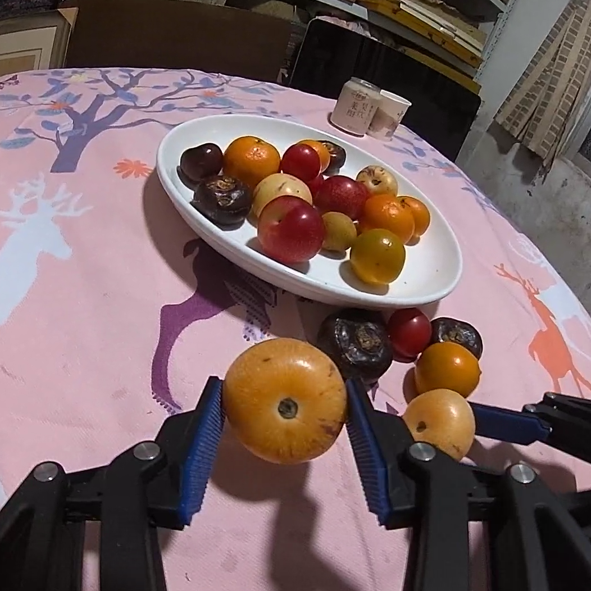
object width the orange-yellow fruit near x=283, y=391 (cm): 4
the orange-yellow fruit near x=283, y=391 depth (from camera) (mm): 105
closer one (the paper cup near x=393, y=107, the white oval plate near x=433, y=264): white oval plate
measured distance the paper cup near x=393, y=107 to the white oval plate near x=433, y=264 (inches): 15
